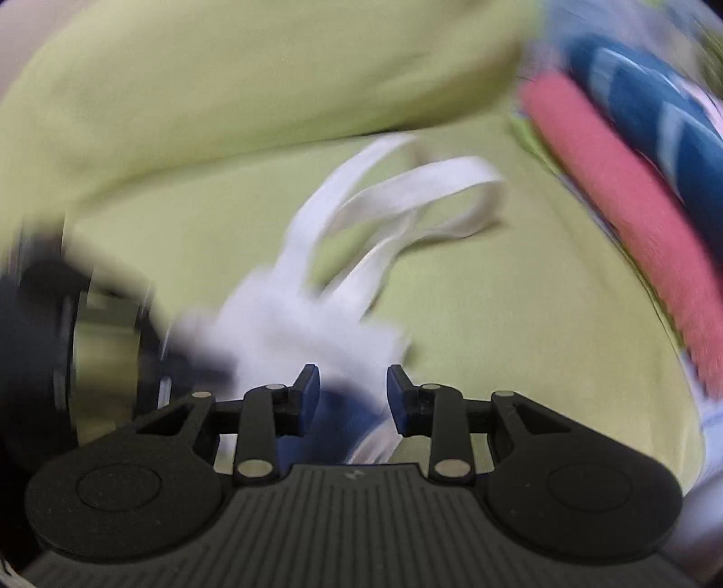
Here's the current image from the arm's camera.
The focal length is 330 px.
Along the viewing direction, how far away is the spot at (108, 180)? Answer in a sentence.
The distance from the camera to the spot at (108, 180) is 49.8 cm.

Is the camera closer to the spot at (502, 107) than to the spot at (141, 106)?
no

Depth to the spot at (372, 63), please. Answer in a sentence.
Seen from the camera, the spot at (372, 63) lies at a depth of 42.0 cm.

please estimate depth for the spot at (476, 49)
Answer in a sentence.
From the look of it, the spot at (476, 49) is 40.1 cm from the camera.

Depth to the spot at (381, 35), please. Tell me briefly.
The spot at (381, 35) sits 38.8 cm from the camera.

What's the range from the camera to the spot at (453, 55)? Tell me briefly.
The depth of the spot at (453, 55) is 41.1 cm.

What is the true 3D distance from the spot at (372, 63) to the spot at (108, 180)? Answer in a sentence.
The 3D distance between the spot at (372, 63) and the spot at (108, 180) comes to 53.0 cm.

